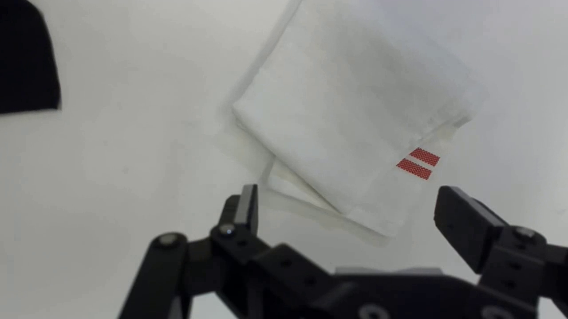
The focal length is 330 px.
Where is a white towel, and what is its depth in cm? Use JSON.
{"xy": [357, 90], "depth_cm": 28.0}
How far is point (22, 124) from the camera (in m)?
0.343
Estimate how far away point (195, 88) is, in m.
0.316
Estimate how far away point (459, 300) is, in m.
0.088
